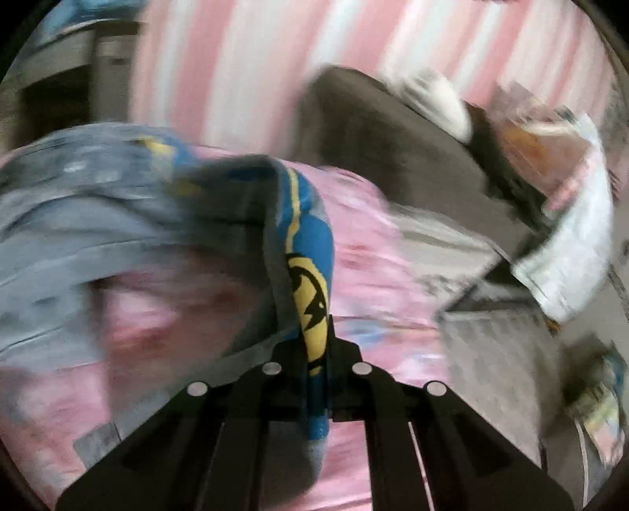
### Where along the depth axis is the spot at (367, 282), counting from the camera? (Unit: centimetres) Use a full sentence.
In this image, the depth of the spot at (367, 282) is roughly 23.5 centimetres.

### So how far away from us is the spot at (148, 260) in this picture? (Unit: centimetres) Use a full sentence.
Relative to the camera, the spot at (148, 260) sits at a depth of 15.8 centimetres.

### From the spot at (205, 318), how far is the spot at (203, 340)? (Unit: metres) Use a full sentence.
In the real scene, the spot at (205, 318) and the spot at (203, 340) are separated by 0.017 metres, point to point.

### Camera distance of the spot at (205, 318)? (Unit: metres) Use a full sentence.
From the lens, the spot at (205, 318) is about 0.154 metres away.

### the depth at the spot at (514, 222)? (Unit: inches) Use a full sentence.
In camera coordinates, the spot at (514, 222) has a depth of 20.9 inches.

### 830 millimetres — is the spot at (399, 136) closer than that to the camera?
Yes

